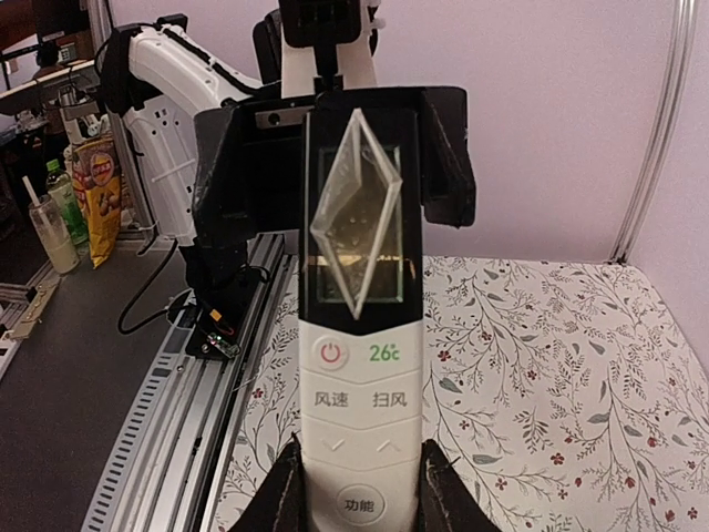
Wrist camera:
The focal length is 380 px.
Question: At what distance from the camera does the spot at pixel 214,172 appear, in inches?
Answer: ~4.9 inches

Question: At what distance from the camera does the spot at pixel 281,350 appear, in inches?
Answer: ~20.1 inches

Question: At what distance from the camera does the spot at pixel 41,131 appear, in inches?
Answer: ~82.5 inches

Question: At what distance from the camera does the spot at pixel 81,121 appear, in inches?
Answer: ~37.7 inches

Question: At what distance from the camera does the spot at pixel 212,518 appear, in inches?
Answer: ~12.5 inches

Question: At what distance from the camera does the spot at pixel 269,262 appear, in inches?
Answer: ~26.4 inches

Question: What depth does the camera see the spot at pixel 455,513 at, in inches?
Answer: ~2.3 inches

